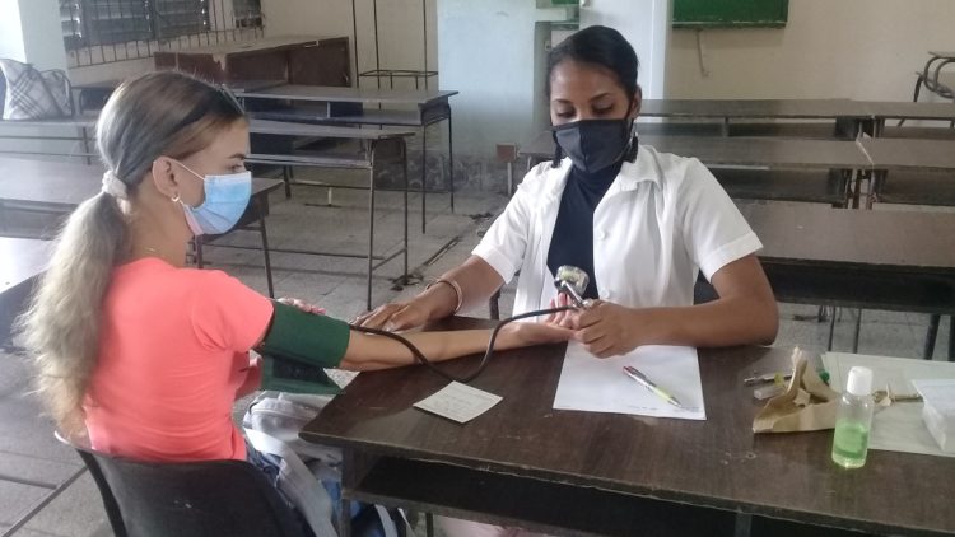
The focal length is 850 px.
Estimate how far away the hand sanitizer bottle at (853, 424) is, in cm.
99.8
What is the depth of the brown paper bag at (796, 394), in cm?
106.5
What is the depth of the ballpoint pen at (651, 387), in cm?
120.1
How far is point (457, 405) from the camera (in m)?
1.177
